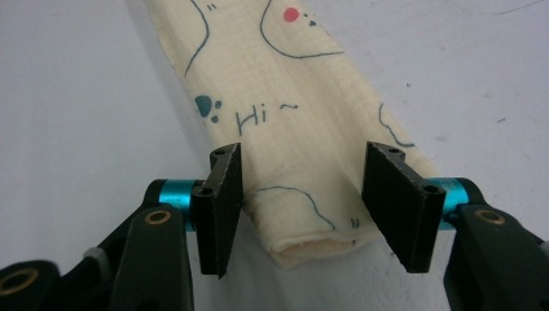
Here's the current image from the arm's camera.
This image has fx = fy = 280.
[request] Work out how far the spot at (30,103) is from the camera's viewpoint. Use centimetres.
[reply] 13.4 centimetres
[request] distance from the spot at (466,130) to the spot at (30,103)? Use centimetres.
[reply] 20.4 centimetres
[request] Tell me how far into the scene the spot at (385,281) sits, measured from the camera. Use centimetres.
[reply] 9.7 centimetres
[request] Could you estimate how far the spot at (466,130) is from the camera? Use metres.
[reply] 0.126 metres
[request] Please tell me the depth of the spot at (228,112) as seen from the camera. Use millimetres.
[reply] 113 millimetres
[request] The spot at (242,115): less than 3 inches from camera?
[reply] No
